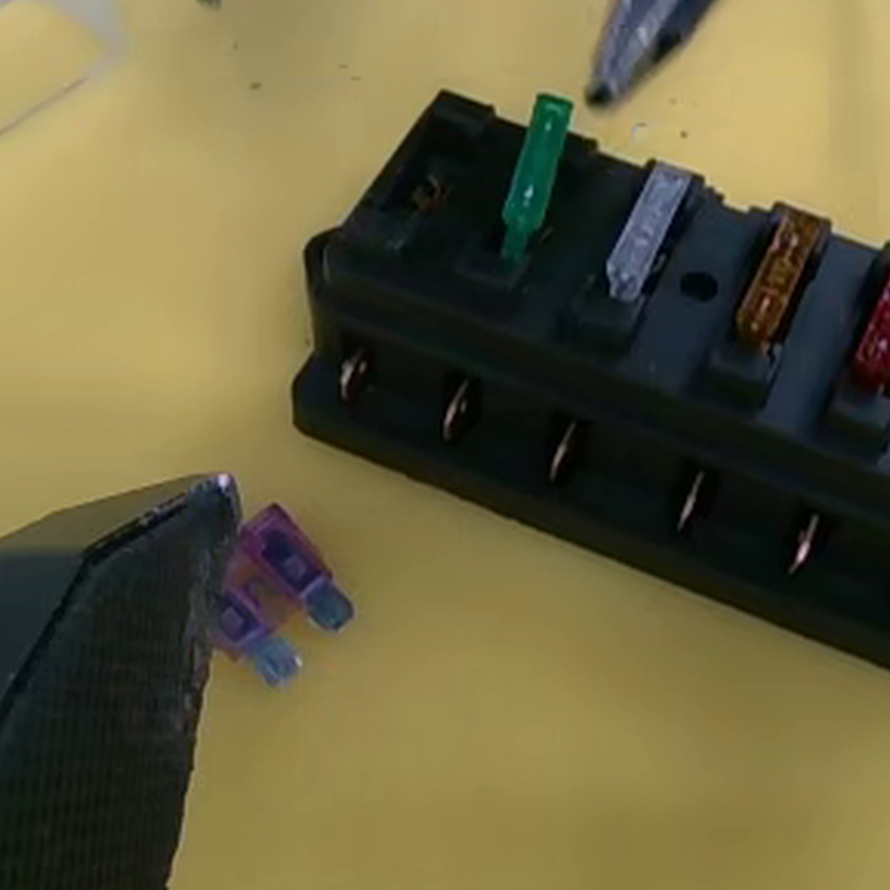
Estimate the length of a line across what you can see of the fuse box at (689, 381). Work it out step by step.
Physical size ≈ 5.0 cm
Opposite edges: (619, 557), (758, 211)
Apparent size = √((758 - 619)² + (557 - 211)²) = 373 px
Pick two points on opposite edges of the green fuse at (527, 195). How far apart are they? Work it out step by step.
Physical size ≈ 2.2 cm
Opposite edges: (511, 260), (554, 96)
Apparent size = √((554 - 511)² + (260 - 96)²) = 170 px
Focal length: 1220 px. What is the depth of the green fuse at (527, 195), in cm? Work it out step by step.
Depth = focal length × physical size / apparent size = 1220 × 2.2 / 170 = 15.8 cm
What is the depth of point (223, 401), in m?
0.176
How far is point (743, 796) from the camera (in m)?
0.148
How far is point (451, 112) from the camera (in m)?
0.166
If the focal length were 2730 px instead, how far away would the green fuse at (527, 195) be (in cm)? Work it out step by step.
Depth = focal length × physical size / apparent size = 2730 × 2.2 / 170 = 35.3 cm
